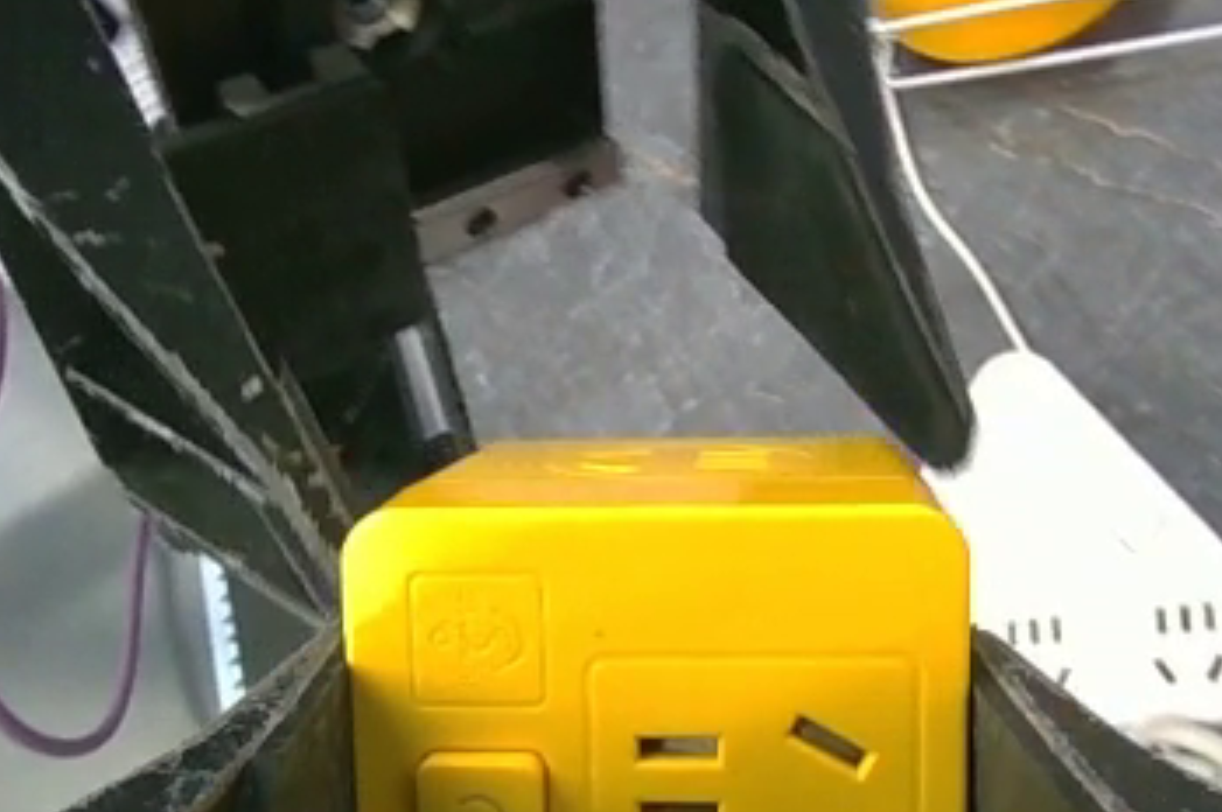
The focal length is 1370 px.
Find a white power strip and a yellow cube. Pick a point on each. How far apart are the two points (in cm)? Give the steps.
White power strip: pixel (1104, 579), depth ≈ 39.0 cm
Yellow cube: pixel (663, 673), depth ≈ 12.6 cm
Offset in the image plane ≈ 12.2 cm
Depth offset = 39.0 − 12.6 = 26.4 cm
Distance = √(offset in the image plane² + depth offset²) = √(12.2² + 26.4²) = 29.1 cm
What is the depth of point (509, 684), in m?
0.127
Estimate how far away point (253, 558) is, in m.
0.202
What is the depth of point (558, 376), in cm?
56.1
